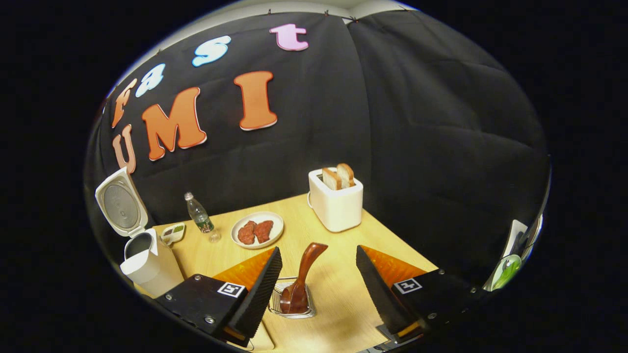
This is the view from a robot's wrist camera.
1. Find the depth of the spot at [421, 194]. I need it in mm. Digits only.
607
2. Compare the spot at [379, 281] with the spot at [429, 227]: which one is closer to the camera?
spot at [379, 281]
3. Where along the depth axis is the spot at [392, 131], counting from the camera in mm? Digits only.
666
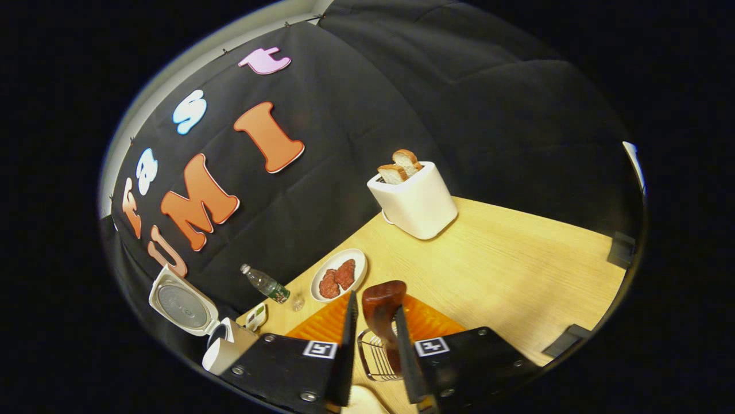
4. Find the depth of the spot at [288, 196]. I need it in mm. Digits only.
625
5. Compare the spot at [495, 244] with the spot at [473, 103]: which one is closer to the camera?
spot at [495, 244]
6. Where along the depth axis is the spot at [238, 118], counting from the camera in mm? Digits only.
483
